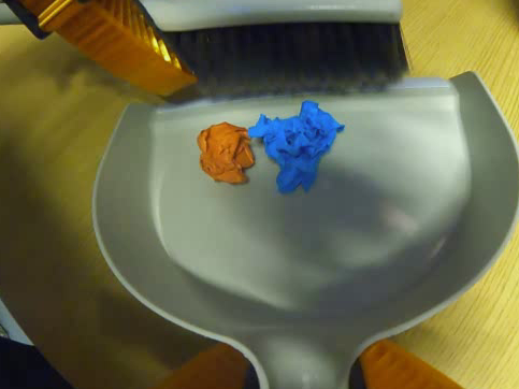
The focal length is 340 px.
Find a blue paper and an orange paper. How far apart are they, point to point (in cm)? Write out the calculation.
Blue paper: pixel (297, 140), depth ≈ 16.5 cm
Orange paper: pixel (225, 153), depth ≈ 16.6 cm
Offset in the image plane ≈ 3.6 cm
Depth offset = 16.6 − 16.5 = 0.1 cm
Distance = √(offset in the image plane² + depth offset²) = √(3.6² + 0.1²) = 3.6 cm
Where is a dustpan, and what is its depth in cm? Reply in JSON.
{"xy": [302, 247], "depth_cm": 15.0}
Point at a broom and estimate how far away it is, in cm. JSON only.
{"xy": [280, 38], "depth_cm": 15.4}
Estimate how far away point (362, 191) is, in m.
0.157
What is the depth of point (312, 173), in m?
0.161
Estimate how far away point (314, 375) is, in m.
0.094
